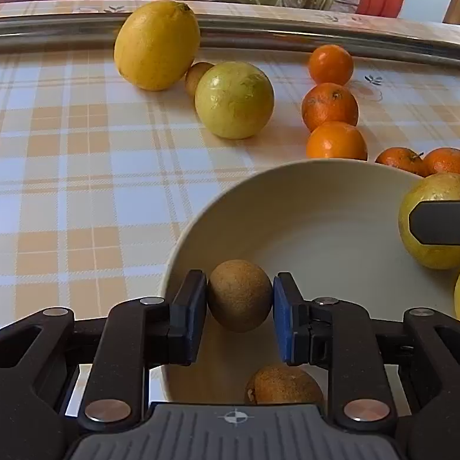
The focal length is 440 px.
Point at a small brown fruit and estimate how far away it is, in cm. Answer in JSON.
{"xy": [239, 287], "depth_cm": 14.0}
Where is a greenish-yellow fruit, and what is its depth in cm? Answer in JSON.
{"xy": [158, 40], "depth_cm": 26.0}
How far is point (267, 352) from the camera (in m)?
0.166
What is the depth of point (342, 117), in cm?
27.3
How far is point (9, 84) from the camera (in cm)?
27.7
